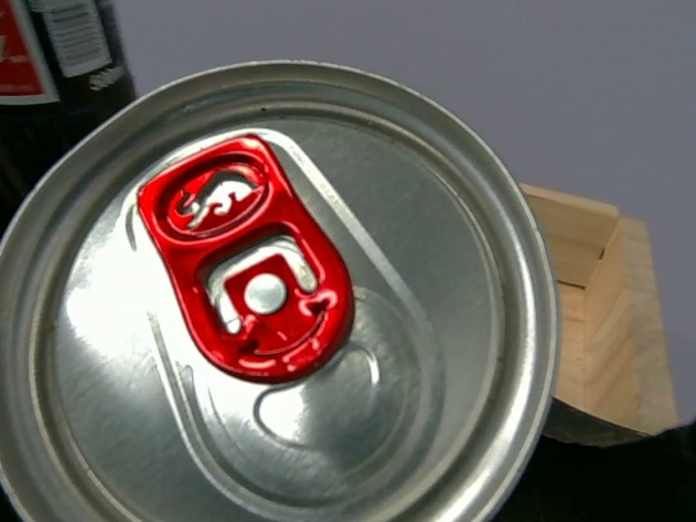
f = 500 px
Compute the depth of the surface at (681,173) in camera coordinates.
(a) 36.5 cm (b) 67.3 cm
a
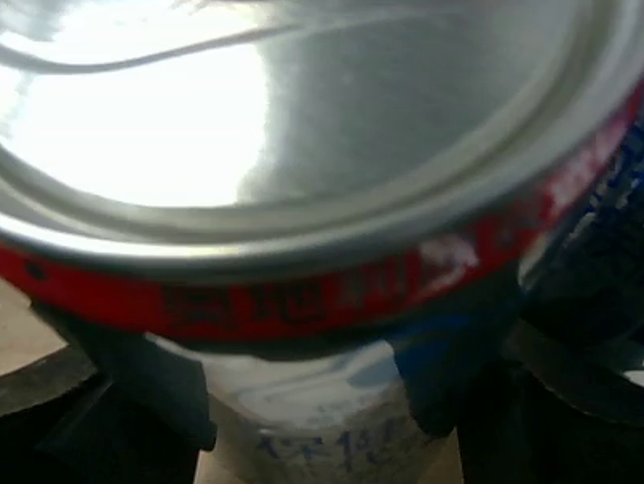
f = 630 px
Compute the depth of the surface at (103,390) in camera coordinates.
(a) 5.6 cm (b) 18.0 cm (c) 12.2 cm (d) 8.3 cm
d
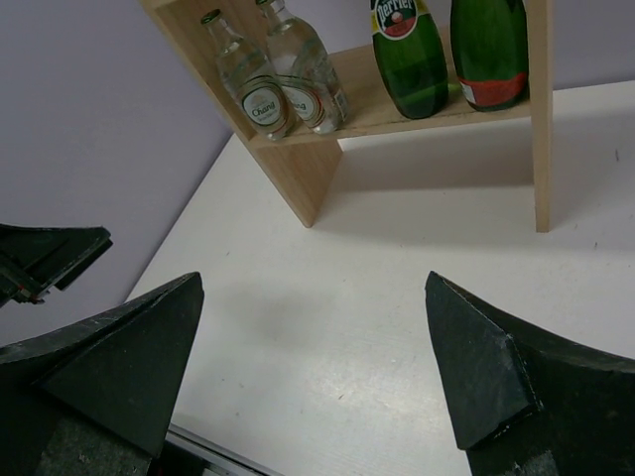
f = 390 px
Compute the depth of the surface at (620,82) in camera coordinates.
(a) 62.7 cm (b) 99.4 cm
a
